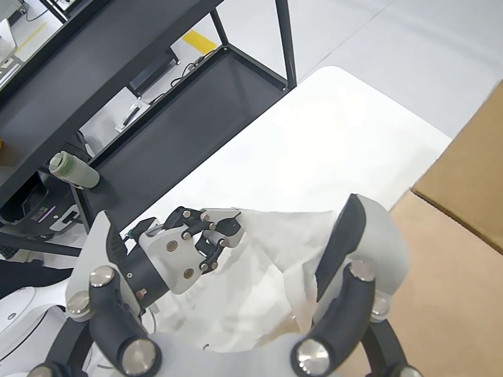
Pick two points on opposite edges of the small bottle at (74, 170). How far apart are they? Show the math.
Physical size ≈ 7.4 cm
Endpoints: (68, 182), (80, 159)
Size in the image = √((80 − 68)² + (182 − 159)²) = 26 px
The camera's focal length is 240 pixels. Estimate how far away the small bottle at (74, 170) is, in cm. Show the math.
Distance from the camera = focal length × physical size / size in the image = 240 × 7.4 / 26 = 68.3 cm
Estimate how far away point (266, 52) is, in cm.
128.1
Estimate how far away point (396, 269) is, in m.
0.080
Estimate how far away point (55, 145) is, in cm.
38.8
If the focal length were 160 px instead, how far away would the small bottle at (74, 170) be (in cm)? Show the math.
Distance from the camera = focal length × physical size / size in the image = 160 × 7.4 / 26 = 45.5 cm
